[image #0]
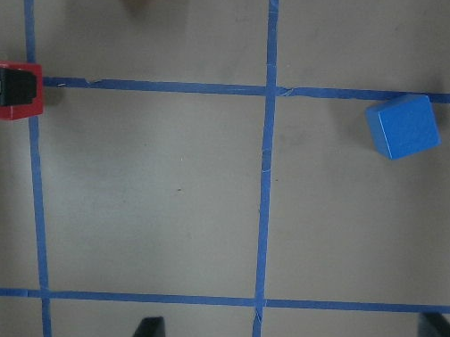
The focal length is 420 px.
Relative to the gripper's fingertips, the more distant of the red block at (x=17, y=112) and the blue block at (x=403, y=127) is the red block.
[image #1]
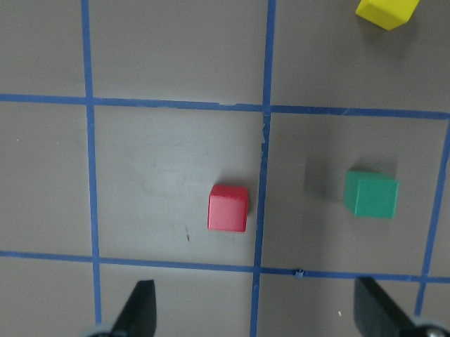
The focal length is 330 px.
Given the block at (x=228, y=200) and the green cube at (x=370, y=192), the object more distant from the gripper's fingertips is the green cube.
